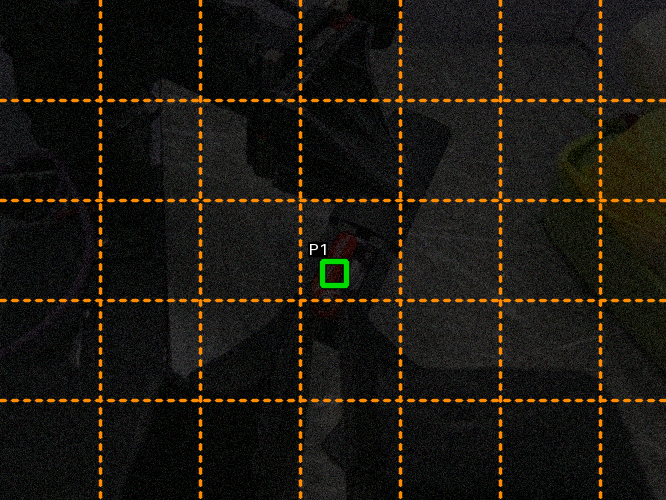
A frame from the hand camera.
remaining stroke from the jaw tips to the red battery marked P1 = 2.5 cm
